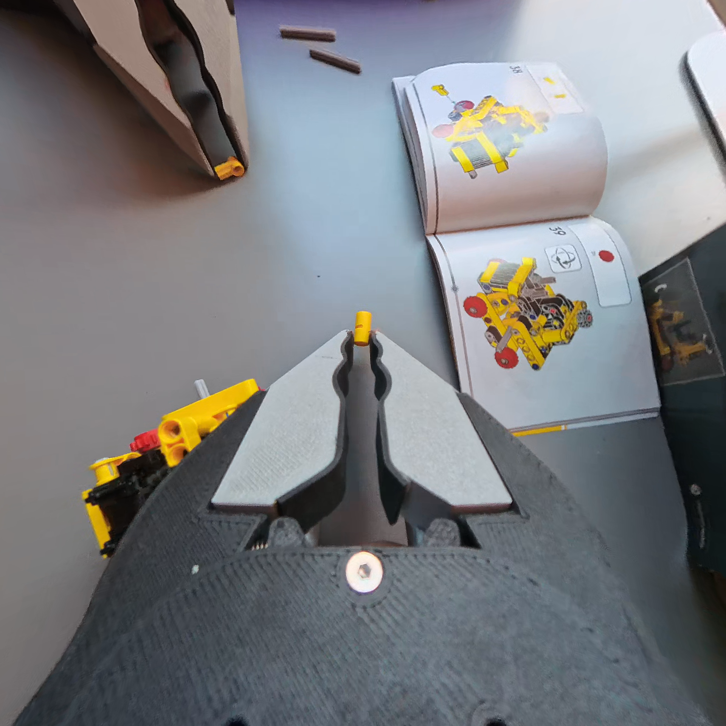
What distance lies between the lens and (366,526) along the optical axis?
0.481 feet

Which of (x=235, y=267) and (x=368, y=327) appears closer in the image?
(x=368, y=327)

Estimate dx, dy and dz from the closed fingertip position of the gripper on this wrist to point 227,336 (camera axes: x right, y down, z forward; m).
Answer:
(-0.074, 0.000, 0.015)

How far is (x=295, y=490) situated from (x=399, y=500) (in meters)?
0.024

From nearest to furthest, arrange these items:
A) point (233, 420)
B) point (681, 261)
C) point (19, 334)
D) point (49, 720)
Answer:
point (49, 720)
point (233, 420)
point (681, 261)
point (19, 334)

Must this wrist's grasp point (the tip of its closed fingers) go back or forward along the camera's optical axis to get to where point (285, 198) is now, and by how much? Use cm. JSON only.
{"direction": "forward", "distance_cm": 3.4}

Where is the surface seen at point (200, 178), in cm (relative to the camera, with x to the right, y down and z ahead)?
(-10.1, -11.5, 19.0)

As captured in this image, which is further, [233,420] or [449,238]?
[449,238]

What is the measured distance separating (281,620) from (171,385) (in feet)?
0.490

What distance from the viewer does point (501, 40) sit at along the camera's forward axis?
21.6cm

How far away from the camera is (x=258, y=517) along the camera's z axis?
6.2cm

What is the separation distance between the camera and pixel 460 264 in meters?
0.162

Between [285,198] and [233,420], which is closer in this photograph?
[233,420]

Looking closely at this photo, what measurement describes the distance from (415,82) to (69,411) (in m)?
0.274

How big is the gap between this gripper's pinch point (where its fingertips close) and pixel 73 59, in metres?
0.285

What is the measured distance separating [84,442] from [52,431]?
1.8cm

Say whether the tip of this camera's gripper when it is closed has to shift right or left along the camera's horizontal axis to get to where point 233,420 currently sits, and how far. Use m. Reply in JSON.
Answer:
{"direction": "left", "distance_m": 0.036}

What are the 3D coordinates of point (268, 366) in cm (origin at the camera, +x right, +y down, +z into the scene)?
(-5.1, 0.2, 16.4)

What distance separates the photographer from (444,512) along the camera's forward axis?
64 millimetres

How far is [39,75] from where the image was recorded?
8.17 inches

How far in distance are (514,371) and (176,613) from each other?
156mm

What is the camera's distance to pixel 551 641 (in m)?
0.043

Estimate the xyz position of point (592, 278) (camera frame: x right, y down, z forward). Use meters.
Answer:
(0.120, -0.044, 0.159)

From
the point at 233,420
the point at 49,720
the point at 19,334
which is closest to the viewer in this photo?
the point at 49,720

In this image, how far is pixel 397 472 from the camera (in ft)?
0.232

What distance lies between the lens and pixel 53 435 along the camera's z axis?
0.155 metres

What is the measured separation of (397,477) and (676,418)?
0.165 meters
